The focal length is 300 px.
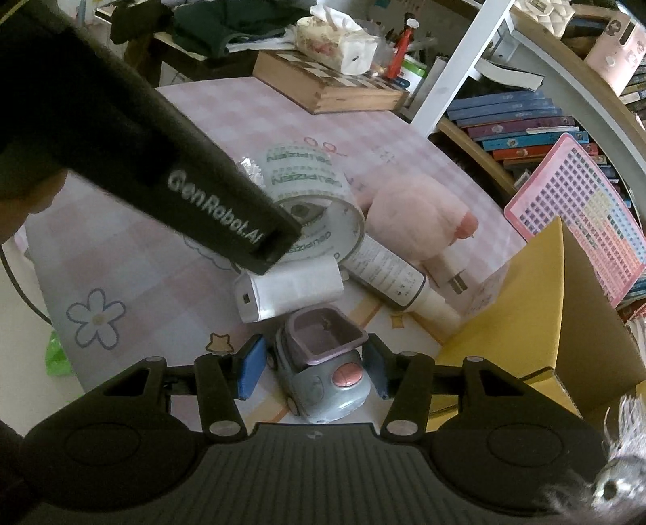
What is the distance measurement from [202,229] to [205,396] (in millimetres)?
42

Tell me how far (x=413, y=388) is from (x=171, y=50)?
24.40 inches

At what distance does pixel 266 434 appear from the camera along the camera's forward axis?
0.054 metres

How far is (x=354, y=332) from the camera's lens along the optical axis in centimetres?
13.2

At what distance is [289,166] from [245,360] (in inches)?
3.88

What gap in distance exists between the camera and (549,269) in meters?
0.150

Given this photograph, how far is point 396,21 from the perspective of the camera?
0.621m

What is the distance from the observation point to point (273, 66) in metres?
0.378

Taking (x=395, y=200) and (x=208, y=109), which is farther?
(x=208, y=109)

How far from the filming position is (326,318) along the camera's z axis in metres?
0.149

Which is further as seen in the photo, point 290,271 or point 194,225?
point 290,271

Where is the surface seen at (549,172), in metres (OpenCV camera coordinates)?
(0.417, -0.169, 0.388)

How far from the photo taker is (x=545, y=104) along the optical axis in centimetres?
38.0

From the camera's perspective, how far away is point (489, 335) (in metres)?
0.157

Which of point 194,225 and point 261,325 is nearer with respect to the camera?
point 194,225

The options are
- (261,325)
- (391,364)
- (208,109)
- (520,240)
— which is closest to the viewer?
(391,364)

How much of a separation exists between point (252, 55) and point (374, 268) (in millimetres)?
431

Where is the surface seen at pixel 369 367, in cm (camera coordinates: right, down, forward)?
(2.3, 4.0, 11.6)

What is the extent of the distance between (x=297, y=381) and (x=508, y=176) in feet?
1.892

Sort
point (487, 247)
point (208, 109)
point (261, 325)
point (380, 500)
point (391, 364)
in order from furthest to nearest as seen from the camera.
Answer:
1. point (487, 247)
2. point (208, 109)
3. point (261, 325)
4. point (391, 364)
5. point (380, 500)

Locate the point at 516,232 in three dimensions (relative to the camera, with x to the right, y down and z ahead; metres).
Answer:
(0.357, -0.063, 0.436)

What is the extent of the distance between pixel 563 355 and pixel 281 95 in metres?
0.500

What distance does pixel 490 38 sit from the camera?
0.332 m
